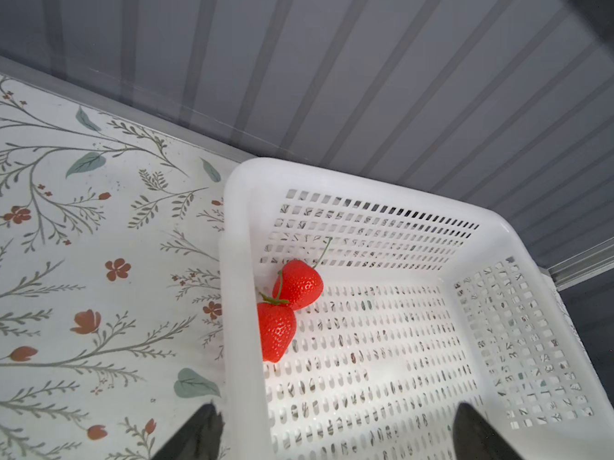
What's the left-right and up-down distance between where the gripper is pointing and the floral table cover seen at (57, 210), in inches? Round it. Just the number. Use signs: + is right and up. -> -8, 0
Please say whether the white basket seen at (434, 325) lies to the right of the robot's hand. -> Yes.
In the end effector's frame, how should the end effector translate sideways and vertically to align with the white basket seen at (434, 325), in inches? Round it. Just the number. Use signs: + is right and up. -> 5, -6
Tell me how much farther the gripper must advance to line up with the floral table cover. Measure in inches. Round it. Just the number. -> 6
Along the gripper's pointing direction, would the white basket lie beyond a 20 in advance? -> No.
